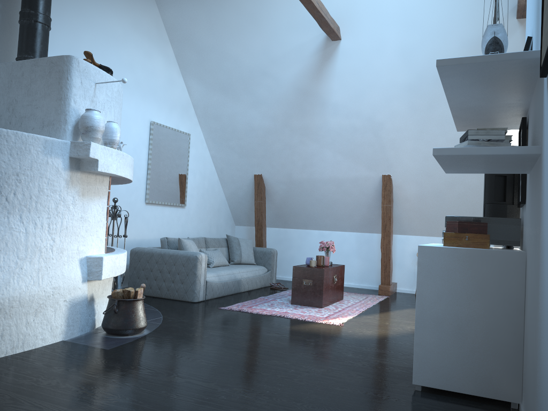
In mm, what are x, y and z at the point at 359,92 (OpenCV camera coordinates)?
(1202, -1576, 6640)

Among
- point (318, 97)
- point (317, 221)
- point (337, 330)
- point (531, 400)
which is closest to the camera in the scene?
point (531, 400)

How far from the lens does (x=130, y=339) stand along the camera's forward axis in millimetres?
3919

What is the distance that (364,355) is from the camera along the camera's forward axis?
150 inches

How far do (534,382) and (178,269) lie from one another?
4472 millimetres

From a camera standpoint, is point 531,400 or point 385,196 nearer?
point 531,400

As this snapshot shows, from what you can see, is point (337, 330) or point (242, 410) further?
point (337, 330)

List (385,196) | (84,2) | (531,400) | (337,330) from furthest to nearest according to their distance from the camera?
(385,196) > (84,2) > (337,330) > (531,400)

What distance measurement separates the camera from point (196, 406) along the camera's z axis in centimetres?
256

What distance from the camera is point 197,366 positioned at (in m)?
3.28

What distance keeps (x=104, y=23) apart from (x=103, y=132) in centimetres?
275

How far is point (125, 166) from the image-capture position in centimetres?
442

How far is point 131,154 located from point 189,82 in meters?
1.73

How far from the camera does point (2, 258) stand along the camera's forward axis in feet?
10.9

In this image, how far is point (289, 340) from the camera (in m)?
4.17

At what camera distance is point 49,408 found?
2440mm

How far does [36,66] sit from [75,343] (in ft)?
7.64

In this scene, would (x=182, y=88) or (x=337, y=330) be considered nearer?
(x=337, y=330)

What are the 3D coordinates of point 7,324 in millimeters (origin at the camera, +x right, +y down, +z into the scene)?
(-1842, 822, 3277)

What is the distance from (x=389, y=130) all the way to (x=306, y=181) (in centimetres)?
172

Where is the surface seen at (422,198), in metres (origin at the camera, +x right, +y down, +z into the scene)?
(2.30, -0.11, 7.34)

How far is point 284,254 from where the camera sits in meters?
8.79

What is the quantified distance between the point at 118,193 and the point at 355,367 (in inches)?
164
